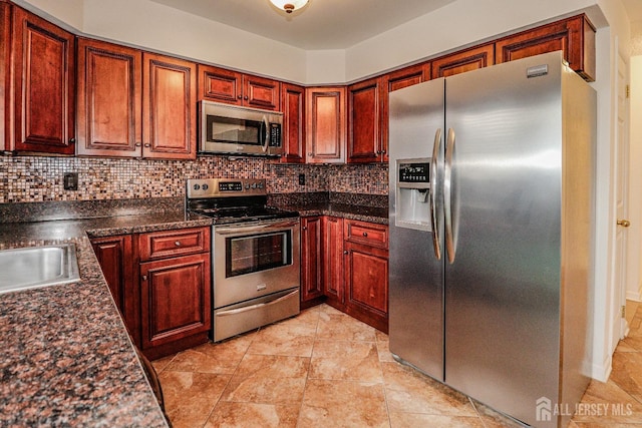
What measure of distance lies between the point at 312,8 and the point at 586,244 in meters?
2.31

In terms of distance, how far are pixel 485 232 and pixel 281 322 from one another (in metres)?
1.82

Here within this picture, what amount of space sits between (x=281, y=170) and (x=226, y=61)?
113 cm

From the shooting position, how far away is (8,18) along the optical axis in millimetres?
1874

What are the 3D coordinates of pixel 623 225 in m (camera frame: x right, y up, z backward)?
(1.96, -0.07, -2.37)

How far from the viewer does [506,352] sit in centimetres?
174

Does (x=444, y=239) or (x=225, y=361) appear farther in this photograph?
(x=225, y=361)

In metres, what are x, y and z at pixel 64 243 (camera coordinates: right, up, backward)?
(-1.16, -0.13, -1.65)

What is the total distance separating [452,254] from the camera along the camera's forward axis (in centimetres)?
190

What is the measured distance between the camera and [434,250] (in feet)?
6.54

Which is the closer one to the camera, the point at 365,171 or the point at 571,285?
the point at 571,285

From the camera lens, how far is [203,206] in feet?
10.1

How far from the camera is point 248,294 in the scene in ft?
9.01

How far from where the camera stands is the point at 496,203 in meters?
1.73

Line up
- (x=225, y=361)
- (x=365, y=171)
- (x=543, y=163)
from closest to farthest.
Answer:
(x=543, y=163) < (x=225, y=361) < (x=365, y=171)

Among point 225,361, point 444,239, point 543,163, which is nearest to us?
point 543,163

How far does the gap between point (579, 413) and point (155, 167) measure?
3.12 metres

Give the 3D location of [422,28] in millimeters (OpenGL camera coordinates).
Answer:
(754, 1374, -2707)

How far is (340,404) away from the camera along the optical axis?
76.0 inches

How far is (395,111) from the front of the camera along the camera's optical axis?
2.21 meters

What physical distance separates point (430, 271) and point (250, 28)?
2.36 meters

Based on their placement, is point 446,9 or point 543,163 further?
point 446,9

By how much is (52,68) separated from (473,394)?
2960 millimetres
